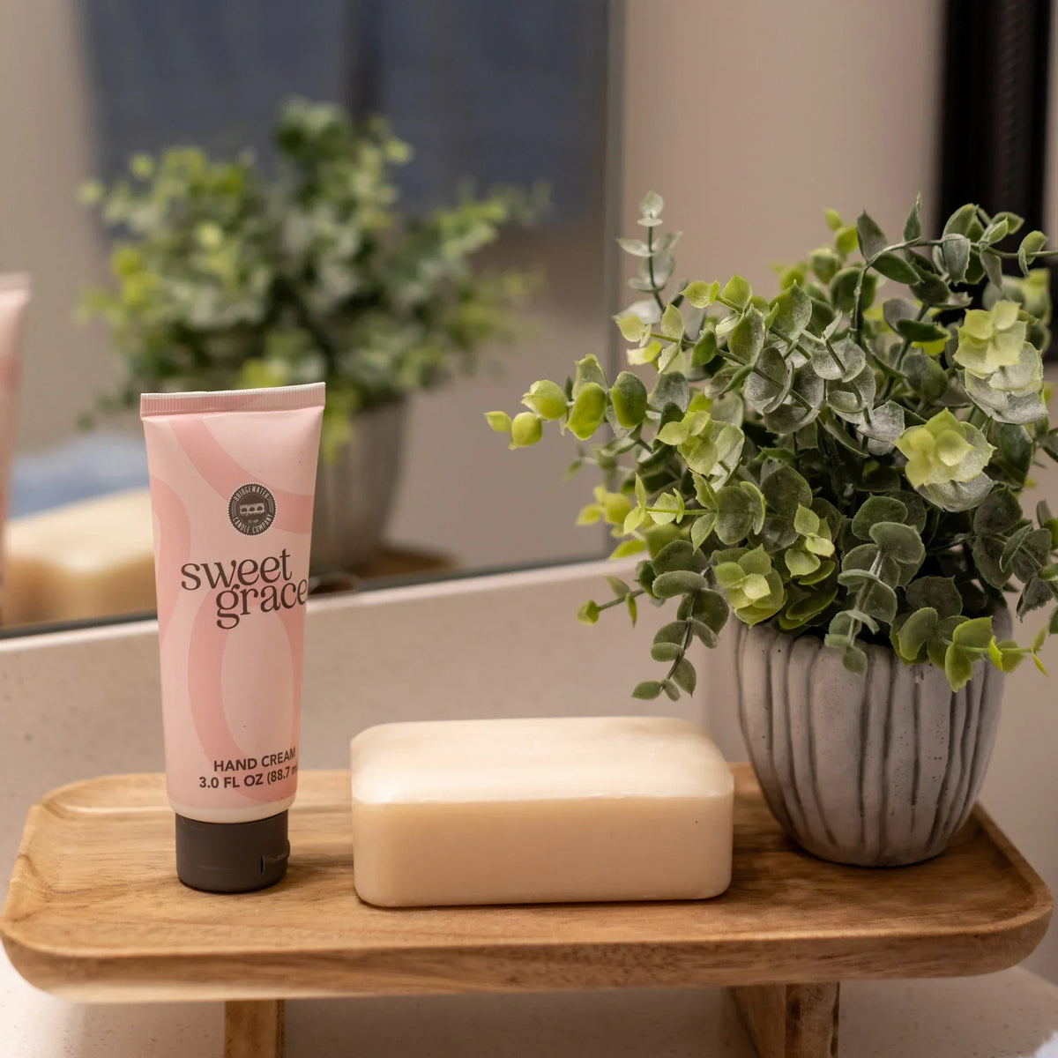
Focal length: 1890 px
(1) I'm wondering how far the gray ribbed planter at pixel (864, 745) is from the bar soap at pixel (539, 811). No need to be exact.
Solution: approximately 97 millimeters
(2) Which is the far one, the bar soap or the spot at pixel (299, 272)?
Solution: the spot at pixel (299, 272)
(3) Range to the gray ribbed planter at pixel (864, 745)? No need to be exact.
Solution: approximately 550 millimeters
